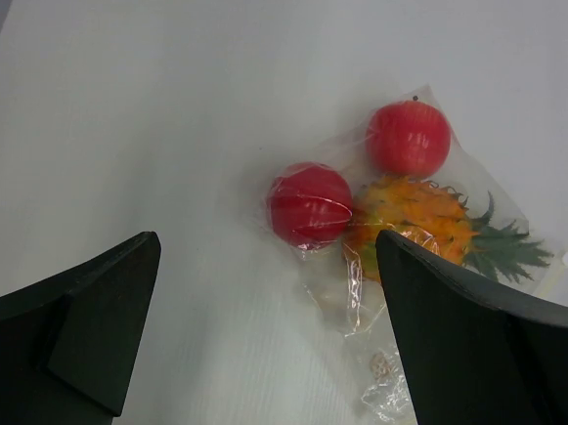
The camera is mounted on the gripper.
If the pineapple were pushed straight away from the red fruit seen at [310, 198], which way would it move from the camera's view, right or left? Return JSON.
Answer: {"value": "right"}
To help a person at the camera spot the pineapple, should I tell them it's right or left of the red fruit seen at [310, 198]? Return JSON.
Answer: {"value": "right"}
